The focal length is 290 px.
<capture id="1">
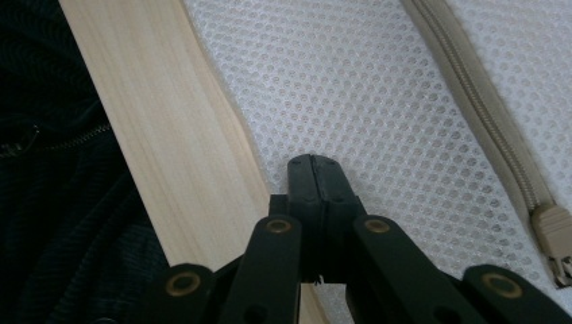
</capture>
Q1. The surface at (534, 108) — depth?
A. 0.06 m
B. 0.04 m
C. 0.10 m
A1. C

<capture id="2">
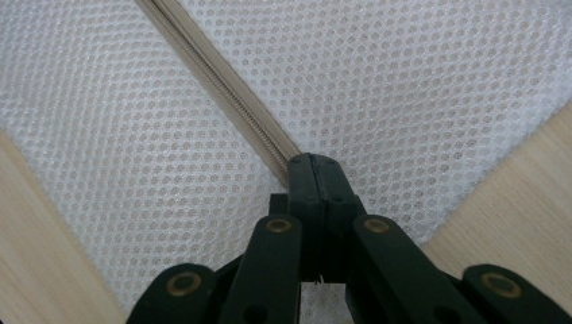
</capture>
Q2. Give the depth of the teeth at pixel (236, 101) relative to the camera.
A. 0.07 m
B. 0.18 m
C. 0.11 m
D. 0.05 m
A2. C

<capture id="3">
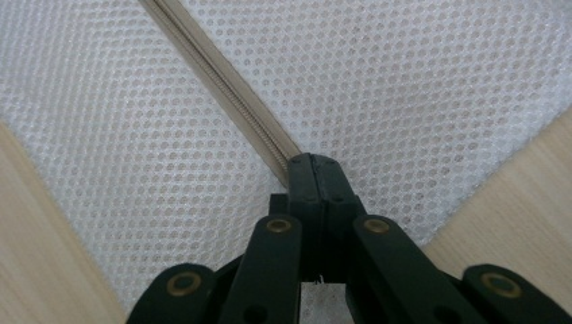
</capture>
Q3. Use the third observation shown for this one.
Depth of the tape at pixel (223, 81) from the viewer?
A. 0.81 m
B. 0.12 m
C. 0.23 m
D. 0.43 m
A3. B

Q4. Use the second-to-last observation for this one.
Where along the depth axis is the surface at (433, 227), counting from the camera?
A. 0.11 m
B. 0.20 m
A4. A

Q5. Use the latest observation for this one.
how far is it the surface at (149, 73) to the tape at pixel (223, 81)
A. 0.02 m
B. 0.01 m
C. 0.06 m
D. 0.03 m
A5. D

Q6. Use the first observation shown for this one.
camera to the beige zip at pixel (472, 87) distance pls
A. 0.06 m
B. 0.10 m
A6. B

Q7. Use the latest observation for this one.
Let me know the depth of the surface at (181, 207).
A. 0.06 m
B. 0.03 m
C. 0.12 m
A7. C

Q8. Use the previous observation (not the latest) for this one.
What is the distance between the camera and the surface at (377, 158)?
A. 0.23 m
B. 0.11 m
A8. B

